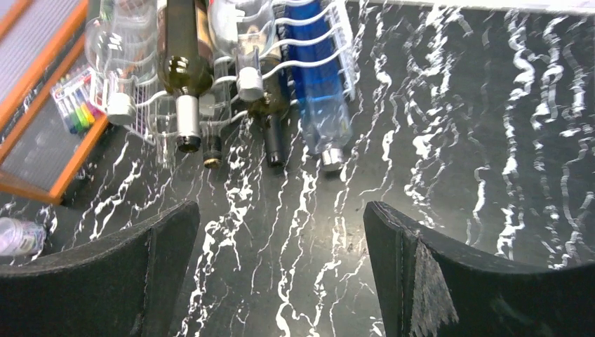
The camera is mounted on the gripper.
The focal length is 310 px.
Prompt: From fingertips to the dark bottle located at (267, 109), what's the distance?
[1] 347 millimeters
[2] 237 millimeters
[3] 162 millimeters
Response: [1]

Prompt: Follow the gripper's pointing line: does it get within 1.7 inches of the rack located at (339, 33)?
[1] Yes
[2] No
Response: [2]

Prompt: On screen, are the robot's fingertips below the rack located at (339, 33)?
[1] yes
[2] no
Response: [1]

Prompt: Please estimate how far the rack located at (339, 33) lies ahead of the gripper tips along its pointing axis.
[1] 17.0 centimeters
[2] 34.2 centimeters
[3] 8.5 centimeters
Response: [2]

